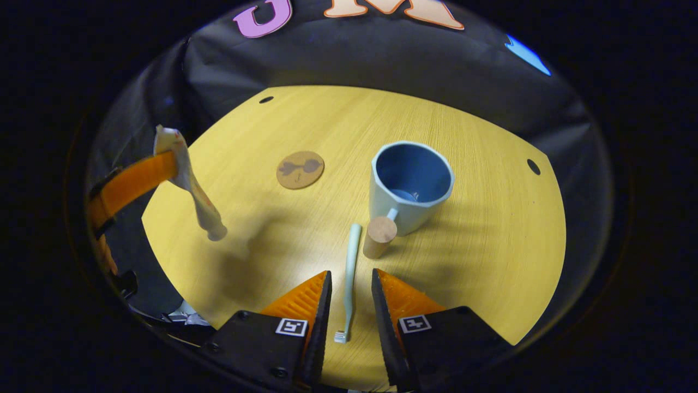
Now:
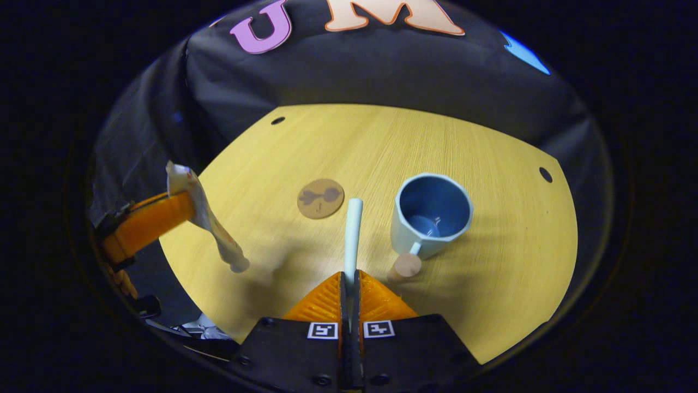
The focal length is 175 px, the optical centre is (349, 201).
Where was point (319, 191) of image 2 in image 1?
[299, 162]
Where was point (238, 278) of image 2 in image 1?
[214, 250]
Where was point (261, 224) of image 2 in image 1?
[239, 195]
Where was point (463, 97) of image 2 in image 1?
[453, 86]
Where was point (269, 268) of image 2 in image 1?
[245, 238]
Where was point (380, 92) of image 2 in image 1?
[370, 75]
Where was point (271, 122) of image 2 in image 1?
[259, 101]
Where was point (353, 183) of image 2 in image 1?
[334, 156]
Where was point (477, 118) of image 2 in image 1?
[467, 107]
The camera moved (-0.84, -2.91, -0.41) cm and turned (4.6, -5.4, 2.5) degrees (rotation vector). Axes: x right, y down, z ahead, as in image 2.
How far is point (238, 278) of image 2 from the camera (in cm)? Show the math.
Same point in image 1: (214, 250)
Lens distortion: too large to triangulate
Estimated depth ≈ 23.3 cm
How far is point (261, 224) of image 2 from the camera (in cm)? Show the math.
Same point in image 1: (239, 195)
Lens distortion: too large to triangulate
Estimated depth ≈ 29.4 cm
